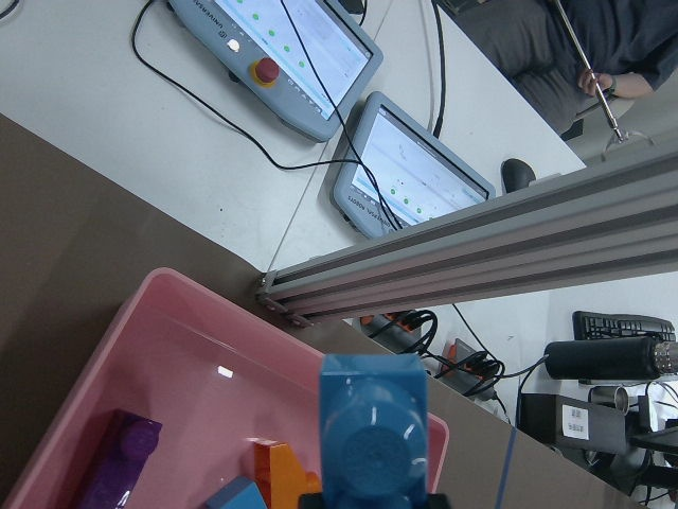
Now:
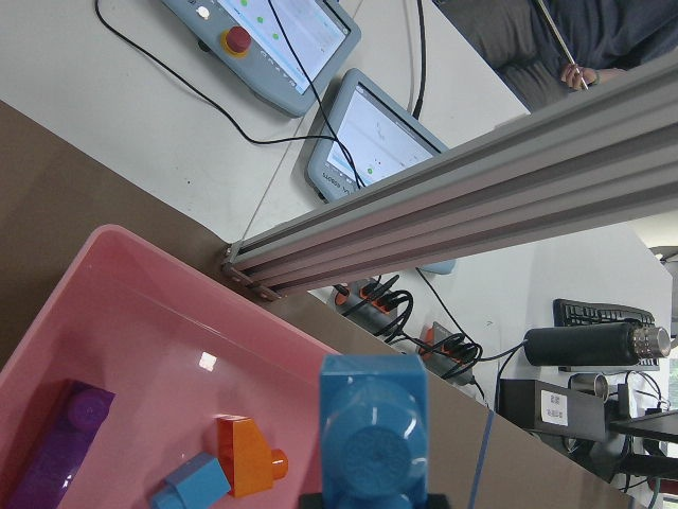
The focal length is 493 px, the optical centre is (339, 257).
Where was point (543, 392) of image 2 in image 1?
[565, 407]
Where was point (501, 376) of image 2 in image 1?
[522, 391]
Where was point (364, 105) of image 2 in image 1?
[387, 127]
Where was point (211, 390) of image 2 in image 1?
[248, 416]
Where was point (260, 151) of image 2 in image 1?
[286, 175]
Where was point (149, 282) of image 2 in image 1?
[192, 317]
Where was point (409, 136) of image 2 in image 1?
[430, 155]
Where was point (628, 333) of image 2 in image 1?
[649, 347]
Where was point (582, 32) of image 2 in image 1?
[599, 39]
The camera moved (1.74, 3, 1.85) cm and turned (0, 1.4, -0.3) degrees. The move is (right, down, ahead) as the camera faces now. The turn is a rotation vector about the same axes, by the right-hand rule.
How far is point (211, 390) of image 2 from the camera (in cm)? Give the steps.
Same point in image 1: (248, 416)
Lens distortion: small
Corrected for the turn = (248, 416) rotated by (0, -1.4, 0.3) degrees = (235, 416)
Disparity in y = 416 - 390 = 26 px
Pixels from centre = 416 - 257 = 159 px
Depth = (focal length * move down - pixels from centre * move ahead) / disparity = (493 * 3 - 159 * 1.85) / 26 = (1479 - 294.15) / 26 = 1184.85 / 26 = 45.6 cm
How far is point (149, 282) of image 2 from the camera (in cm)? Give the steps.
Same point in image 1: (192, 317)
Lens distortion: small
Corrected for the turn = (192, 317) rotated by (0, -1.4, 0.3) degrees = (178, 317)
Disparity in y = 317 - 282 = 35 px
Pixels from centre = 317 - 257 = 60 px
Depth = (focal length * move down - pixels from centre * move ahead) / disparity = (493 * 3 - 60 * 1.85) / 35 = (1479 - 111) / 35 = 1368 / 35 = 39.1 cm
